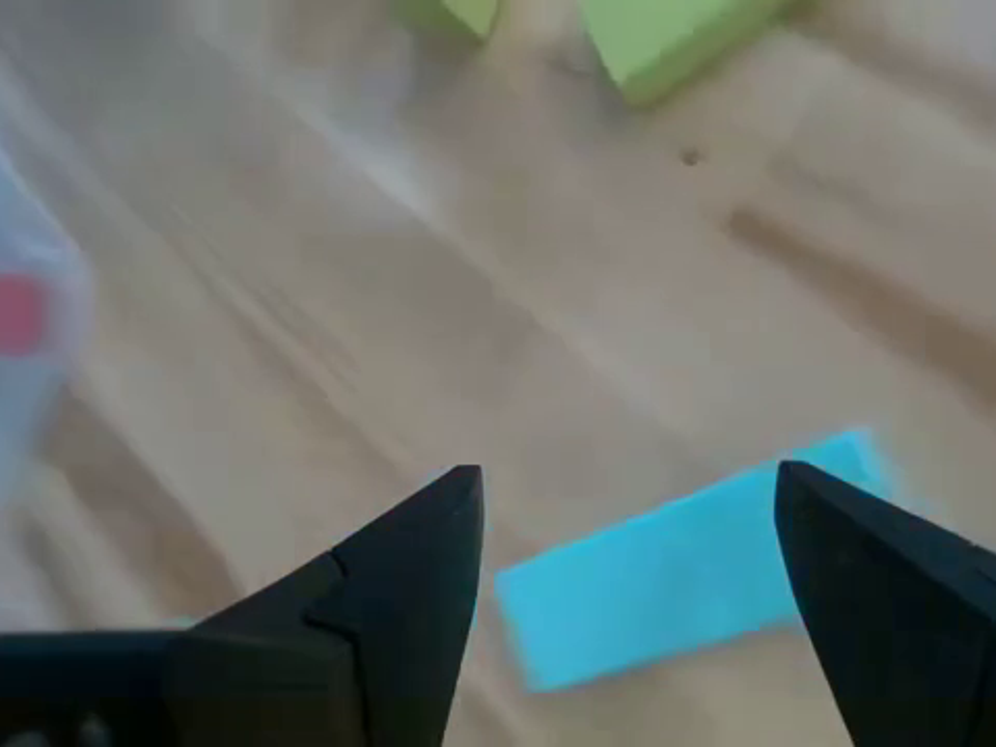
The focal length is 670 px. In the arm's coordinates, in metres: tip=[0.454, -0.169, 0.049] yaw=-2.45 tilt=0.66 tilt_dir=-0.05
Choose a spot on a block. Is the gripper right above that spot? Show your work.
Block: pixel (696, 559)
Where the gripper would land: (712, 474)
Offset right in the picture ≈ -0.003 m
Offset up in the picture ≈ -0.017 m
Picture right, in the arm's axes = (cos(yaw), sin(yaw)) = (cos(-2.45), sin(-2.45)) = (-0.770, -0.638)
Picture up, in the arm's axes = (-sin(yaw), cos(yaw)) = (0.638, -0.770)
Move = offset right × picture right + offset up × picture up = -0.003 × (-0.770, -0.638) + (-0.017) × (0.638, -0.770) = (-0.009, 0.015) m
New position = tip + move = (0.454, -0.169) + (-0.009, 0.015) = (0.445, -0.154) m
Length of the move = √((-0.009)² + 0.015²) = 0.017 m
Lined up (within 0.02 m)? 0.017 < 0.02, so yes
